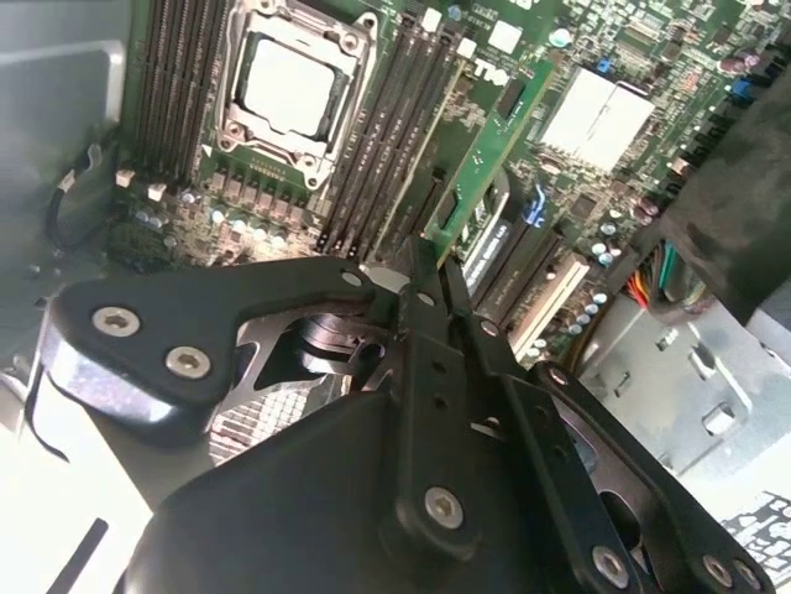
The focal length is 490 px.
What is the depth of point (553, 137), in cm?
26.4
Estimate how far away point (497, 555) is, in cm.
7.0
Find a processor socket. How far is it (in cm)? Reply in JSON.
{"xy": [298, 73], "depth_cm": 26.1}
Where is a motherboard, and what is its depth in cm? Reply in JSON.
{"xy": [424, 126], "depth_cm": 27.5}
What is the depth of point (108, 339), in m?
0.071
